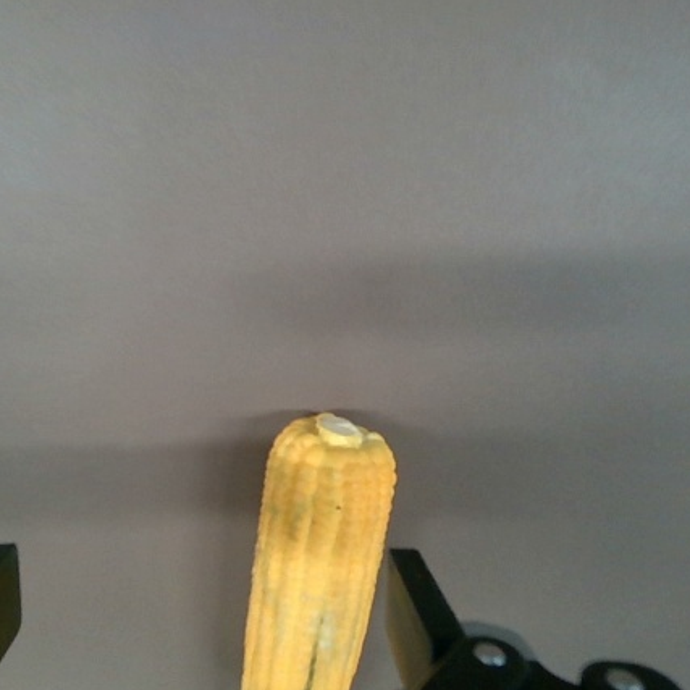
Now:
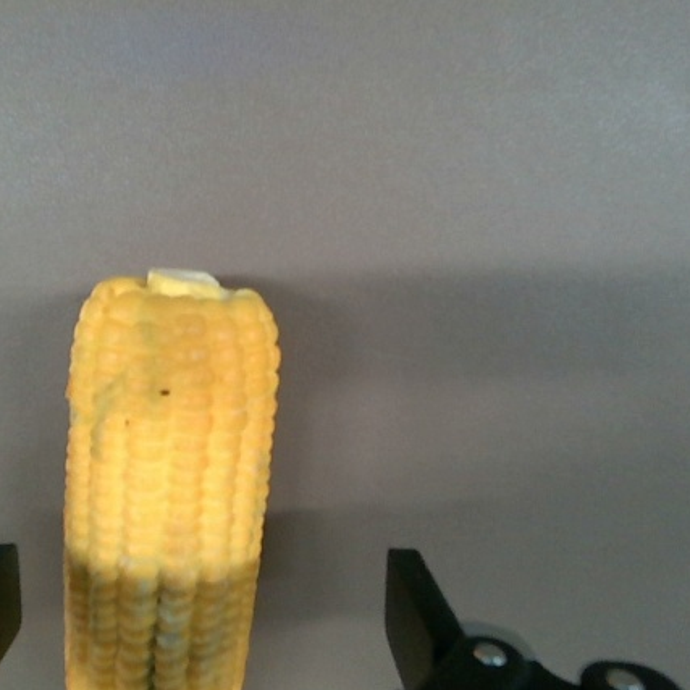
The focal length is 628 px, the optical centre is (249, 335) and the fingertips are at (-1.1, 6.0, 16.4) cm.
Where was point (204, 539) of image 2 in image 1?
[351, 587]
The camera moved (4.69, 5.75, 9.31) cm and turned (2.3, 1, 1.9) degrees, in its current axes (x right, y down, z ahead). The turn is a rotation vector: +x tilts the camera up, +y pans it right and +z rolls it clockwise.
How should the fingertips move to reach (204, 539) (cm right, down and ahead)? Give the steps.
Same point in image 1: (351, 587)
Lens distortion: small
Without the rotation = (351, 587) rotated by (-2.3, -1, -1.9) degrees = (350, 613)
Parallax in x = 350 − 204 = 146 px
Pixels from centre = 350 − 249 = 101 px
Depth = (focal length × move right − pixels from centre × move ahead) ÷ parallax = (628 × 4.69 − 101 × 9.31) ÷ 146 = (2945.32 − 940.31) ÷ 146 = 2005.01 ÷ 146 = 13.7 cm
Right of the camera = (x − centre x) × depth ÷ focal length = (204 − 249) × 13.7 ÷ 628 = -1.0 cm
Down from the camera = (y − centre y) × depth ÷ focal length = (539 − 335) × 13.7 ÷ 628 = 4.5 cm
Offset = (right, down, depth) − fingertips = (-1.0, 4.5, 13.7) − (-1.1, 6.0, 16.4) = (0.1, -1.5, -2.7) cm
Is that point where the fingertips would close? maybe
